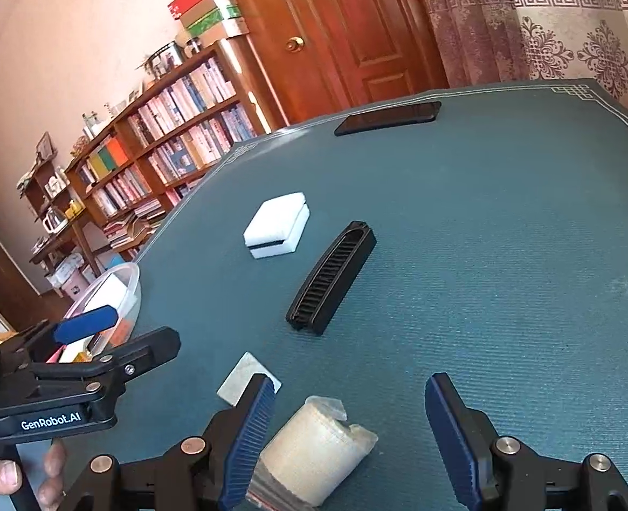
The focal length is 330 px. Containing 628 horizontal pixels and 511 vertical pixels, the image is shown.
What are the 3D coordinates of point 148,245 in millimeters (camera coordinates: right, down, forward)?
(-289, -24, 527)

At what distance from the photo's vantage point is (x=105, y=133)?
1.59 m

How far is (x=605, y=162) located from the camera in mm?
215

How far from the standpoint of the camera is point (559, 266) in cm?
16.7

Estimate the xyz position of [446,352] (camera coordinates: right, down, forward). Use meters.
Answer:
(0.072, 0.051, 0.164)

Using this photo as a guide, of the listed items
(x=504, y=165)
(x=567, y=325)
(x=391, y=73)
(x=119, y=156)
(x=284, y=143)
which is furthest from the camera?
(x=119, y=156)

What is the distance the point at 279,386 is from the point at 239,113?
4.596ft

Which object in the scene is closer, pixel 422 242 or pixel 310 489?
pixel 310 489

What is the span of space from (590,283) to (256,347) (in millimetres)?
229

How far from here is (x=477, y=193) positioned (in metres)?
0.26

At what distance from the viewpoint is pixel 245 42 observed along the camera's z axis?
123.2cm

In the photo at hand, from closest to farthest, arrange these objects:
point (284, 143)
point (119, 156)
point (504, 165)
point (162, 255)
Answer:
point (504, 165), point (162, 255), point (284, 143), point (119, 156)

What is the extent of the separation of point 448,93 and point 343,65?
35.27 inches

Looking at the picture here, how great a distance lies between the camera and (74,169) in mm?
1846

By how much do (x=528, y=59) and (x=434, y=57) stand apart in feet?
2.55

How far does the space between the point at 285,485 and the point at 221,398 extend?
10.6 centimetres

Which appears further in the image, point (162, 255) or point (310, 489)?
point (162, 255)

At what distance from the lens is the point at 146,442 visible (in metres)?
0.20

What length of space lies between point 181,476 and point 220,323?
0.21 m

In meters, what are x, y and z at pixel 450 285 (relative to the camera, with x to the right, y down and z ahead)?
(0.087, 0.018, 0.197)

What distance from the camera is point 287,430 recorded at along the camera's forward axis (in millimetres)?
133

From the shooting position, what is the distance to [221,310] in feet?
0.93

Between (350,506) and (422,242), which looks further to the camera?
(422,242)
